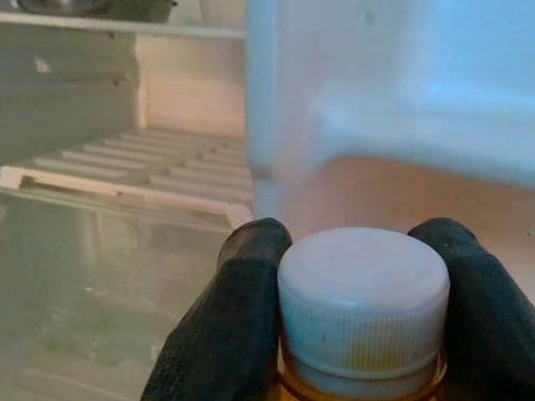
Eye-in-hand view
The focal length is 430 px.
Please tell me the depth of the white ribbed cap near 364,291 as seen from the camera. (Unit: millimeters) 65mm
